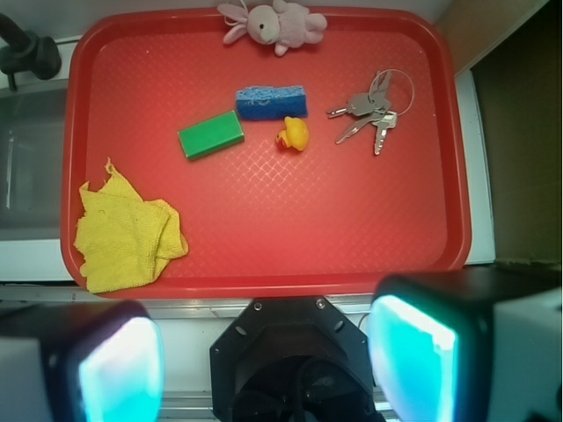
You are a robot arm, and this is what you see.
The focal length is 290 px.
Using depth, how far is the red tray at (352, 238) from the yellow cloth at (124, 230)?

22.2 centimetres

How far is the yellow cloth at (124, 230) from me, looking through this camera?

27.6 centimetres

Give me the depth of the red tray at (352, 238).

28.7 centimetres

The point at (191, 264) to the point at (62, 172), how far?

15.8 centimetres

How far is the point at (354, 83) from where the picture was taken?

30.1 centimetres

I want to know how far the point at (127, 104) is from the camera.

29.5 centimetres

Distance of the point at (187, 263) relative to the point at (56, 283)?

14.4 centimetres

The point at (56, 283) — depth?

28.8 centimetres

